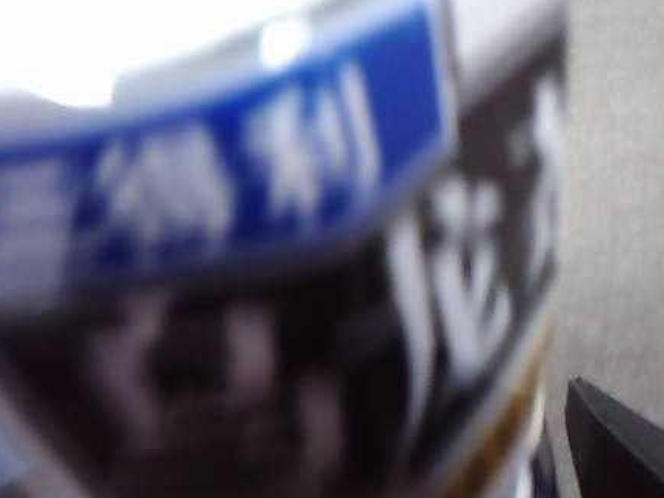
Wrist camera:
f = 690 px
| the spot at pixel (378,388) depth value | 14 cm |
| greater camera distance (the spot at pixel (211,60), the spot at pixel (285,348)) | the spot at pixel (211,60) |
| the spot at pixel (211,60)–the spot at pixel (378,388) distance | 8 cm |
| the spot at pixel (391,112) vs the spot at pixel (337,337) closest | the spot at pixel (337,337) |
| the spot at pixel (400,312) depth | 15 cm |
